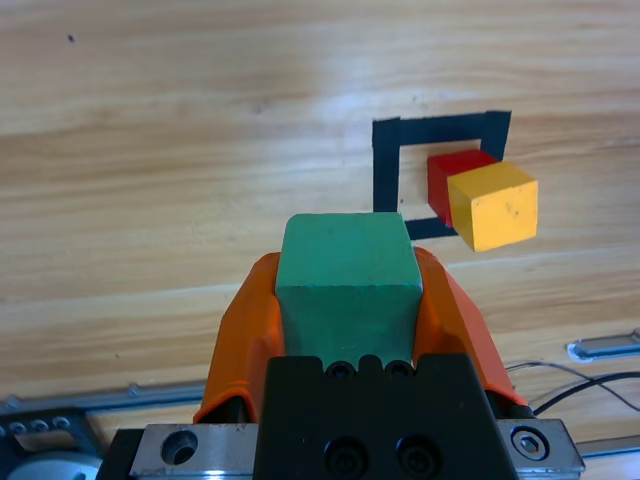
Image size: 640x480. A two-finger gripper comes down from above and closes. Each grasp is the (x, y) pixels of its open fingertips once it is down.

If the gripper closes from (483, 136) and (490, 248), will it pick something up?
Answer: Yes

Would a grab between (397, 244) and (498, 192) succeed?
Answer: No

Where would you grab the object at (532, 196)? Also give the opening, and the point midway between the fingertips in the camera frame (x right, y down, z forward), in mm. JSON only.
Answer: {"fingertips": [[420, 222], [543, 177]], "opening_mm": 86, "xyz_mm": [109, -29, 263]}

